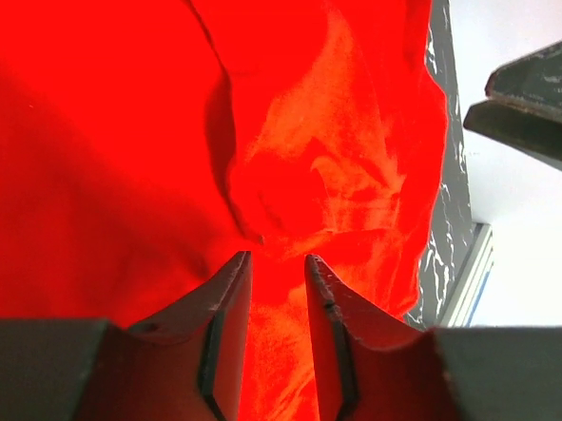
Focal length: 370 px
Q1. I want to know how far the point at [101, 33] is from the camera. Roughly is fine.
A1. 0.11 m

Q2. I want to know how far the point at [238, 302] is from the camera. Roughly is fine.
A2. 0.10 m

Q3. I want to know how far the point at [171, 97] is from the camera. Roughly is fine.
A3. 0.13 m

